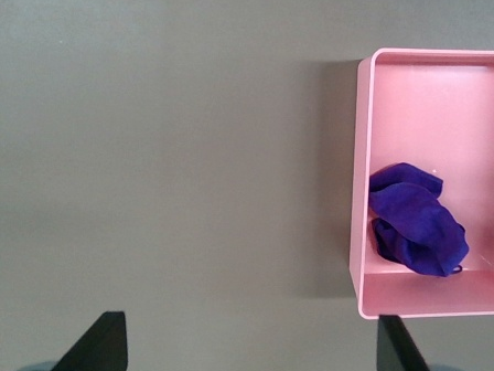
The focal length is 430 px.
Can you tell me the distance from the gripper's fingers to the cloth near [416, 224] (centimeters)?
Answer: About 42.6 centimeters
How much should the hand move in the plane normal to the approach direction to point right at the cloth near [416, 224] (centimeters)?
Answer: 18.4 centimeters right / 5.7 centimeters down
